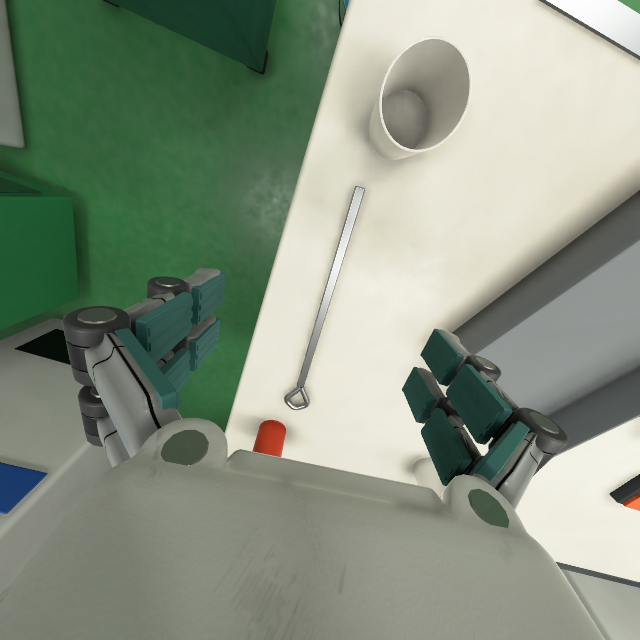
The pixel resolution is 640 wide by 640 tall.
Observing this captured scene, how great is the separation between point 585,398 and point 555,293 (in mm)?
303

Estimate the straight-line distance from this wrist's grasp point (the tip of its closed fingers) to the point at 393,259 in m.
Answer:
0.279

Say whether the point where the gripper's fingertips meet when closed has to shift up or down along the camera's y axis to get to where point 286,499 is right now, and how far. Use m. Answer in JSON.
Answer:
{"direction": "down", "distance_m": 0.020}

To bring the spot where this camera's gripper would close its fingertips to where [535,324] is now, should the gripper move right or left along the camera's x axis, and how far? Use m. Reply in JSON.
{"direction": "right", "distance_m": 0.360}

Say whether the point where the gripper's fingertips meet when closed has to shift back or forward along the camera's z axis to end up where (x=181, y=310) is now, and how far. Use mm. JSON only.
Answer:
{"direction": "back", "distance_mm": 53}

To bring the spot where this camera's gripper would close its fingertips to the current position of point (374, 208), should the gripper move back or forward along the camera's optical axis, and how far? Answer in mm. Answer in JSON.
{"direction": "forward", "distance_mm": 204}

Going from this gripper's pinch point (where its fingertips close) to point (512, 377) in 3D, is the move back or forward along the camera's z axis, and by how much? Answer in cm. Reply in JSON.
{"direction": "forward", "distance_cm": 31.8}

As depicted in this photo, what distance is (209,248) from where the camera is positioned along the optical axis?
1.225 m

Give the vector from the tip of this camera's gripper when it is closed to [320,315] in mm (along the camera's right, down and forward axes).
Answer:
(-1, -17, 270)

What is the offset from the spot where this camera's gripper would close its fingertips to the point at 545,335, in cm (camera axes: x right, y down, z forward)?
(38.4, 1.7, 27.7)

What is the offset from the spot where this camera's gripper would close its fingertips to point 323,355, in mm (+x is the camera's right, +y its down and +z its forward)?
(5, 56, 316)

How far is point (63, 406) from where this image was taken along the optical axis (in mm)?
1028

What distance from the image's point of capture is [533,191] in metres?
0.337

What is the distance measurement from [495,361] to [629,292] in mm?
212

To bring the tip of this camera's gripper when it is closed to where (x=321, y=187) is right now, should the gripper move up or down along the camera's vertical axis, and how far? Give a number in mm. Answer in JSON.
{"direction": "up", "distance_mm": 192}

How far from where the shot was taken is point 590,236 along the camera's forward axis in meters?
0.342

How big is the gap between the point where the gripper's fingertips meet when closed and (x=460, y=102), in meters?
0.262

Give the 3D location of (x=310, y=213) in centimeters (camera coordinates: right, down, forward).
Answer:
(-1.4, -15.3, 35.8)

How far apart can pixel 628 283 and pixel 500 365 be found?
0.698ft

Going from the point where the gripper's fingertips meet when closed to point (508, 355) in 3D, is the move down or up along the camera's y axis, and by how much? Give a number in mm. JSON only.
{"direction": "down", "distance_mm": 54}
